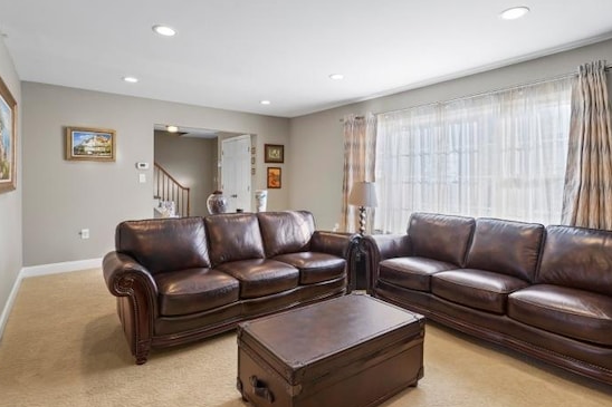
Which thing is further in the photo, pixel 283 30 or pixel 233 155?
pixel 233 155

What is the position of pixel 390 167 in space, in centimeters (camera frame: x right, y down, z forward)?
(118, -50, 477)

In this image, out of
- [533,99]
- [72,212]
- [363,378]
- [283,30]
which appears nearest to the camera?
[363,378]

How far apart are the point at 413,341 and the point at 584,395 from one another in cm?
107

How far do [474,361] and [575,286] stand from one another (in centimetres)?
99

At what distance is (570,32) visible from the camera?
2.77 m

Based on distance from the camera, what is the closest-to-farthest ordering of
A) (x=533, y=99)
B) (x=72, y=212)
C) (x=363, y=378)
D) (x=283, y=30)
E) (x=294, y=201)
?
(x=363, y=378) < (x=283, y=30) < (x=533, y=99) < (x=72, y=212) < (x=294, y=201)

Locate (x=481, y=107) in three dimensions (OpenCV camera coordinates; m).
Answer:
(1.95, -1.07, 3.76)

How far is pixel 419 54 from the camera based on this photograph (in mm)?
3306

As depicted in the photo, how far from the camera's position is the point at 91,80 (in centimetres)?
432

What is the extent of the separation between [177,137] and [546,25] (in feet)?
26.3

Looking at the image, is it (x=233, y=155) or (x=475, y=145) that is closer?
(x=475, y=145)

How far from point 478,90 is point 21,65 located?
197 inches

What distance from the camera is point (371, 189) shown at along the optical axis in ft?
13.2

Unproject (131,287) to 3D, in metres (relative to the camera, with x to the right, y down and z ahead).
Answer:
(-1.16, 0.56, 2.34)

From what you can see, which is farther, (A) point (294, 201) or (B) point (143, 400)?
(A) point (294, 201)

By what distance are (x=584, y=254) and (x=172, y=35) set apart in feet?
12.3

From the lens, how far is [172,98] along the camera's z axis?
5219 millimetres

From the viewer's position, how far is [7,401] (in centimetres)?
197

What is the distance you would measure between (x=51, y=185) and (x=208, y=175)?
15.9ft

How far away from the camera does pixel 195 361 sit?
2441mm

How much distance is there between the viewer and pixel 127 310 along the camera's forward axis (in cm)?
245

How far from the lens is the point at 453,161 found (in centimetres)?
404
